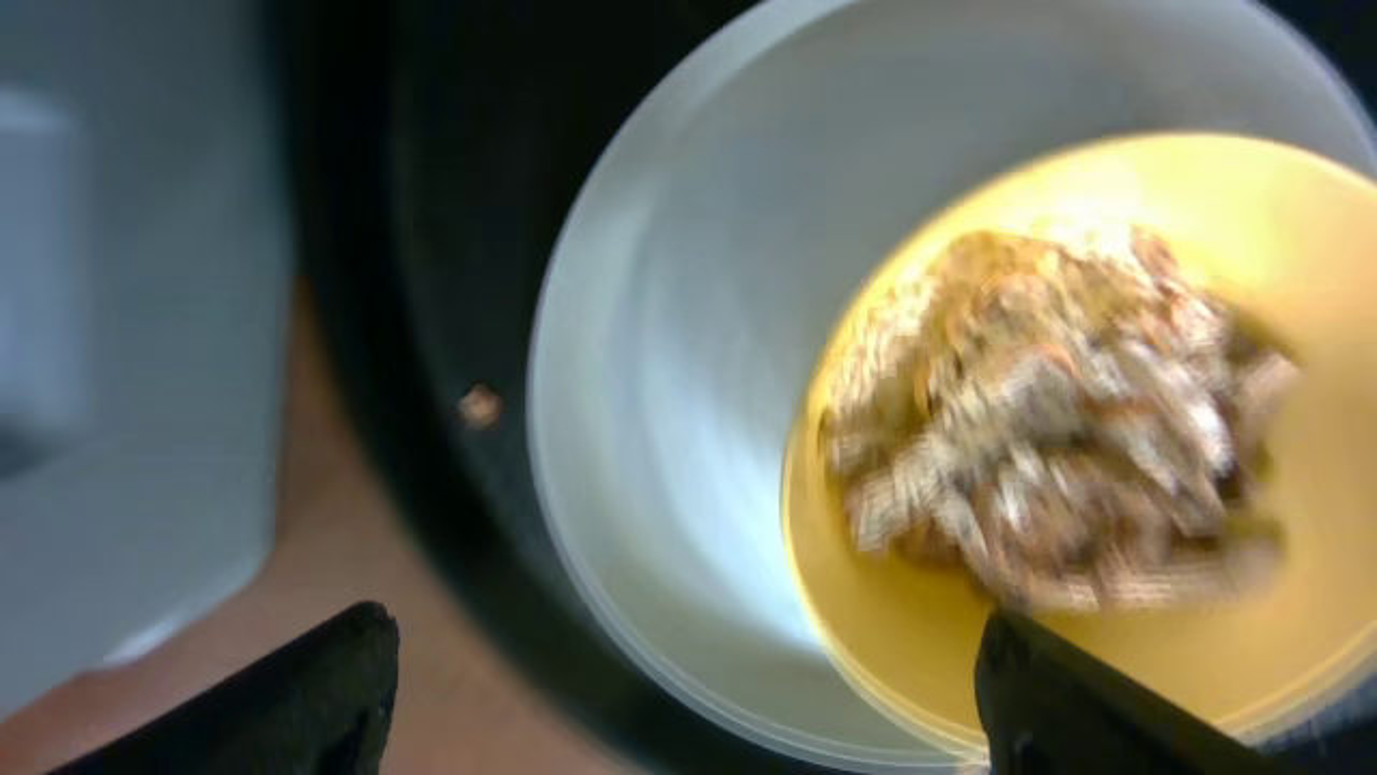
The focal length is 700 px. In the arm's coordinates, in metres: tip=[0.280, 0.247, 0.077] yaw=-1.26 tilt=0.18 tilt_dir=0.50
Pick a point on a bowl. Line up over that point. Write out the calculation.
Bowl: at (1307, 621)
Where the gripper would land: (695, 440)
Error right in the image ~ 0.127 m
Error up in the image ~ -0.025 m
Image right, in the arm's axes = (cos(yaw), sin(yaw)) = (cos(-1.26), sin(-1.26)) = (0.306, -0.952)
Image up, in the arm's axes = (-sin(yaw), cos(yaw)) = (0.952, 0.306)
Move = error right * image right + error up * image up = 0.127 * (0.306, -0.952) + (-0.025) * (0.952, 0.306) = (0.015, -0.129) m
Target = tip + move = (0.280, 0.247) + (0.015, -0.129) = (0.295, 0.118) m
Distance to move = sqrt(0.015**2 + (-0.129)**2) = 0.130 m
Already lined up (within 0.02 m)? 0.130 >= 0.02, so no
